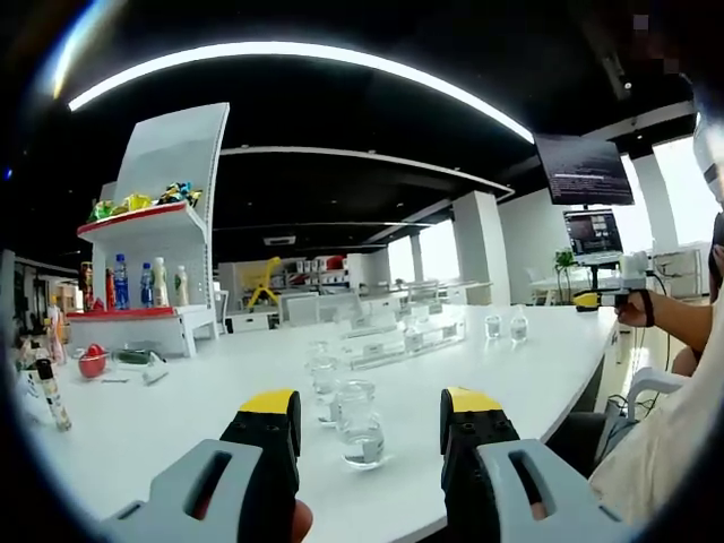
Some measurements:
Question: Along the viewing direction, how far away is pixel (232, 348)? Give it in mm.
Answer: 748mm

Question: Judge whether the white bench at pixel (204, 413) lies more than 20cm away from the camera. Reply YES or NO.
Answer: YES

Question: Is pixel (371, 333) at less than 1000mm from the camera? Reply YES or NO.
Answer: YES

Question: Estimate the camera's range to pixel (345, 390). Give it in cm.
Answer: 20.2cm

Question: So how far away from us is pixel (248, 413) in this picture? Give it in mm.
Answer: 79mm

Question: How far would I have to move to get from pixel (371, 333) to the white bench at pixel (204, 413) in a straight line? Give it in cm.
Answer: 40.4cm

